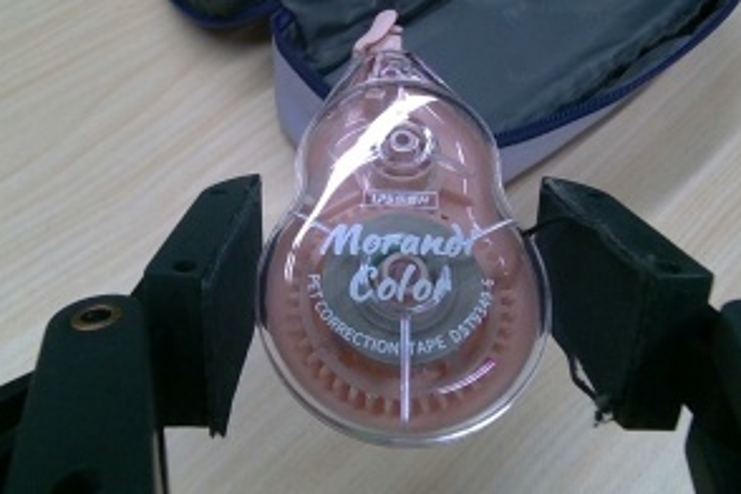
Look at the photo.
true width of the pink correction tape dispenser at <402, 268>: 4.2 centimeters
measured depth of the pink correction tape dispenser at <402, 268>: 7.9 centimeters
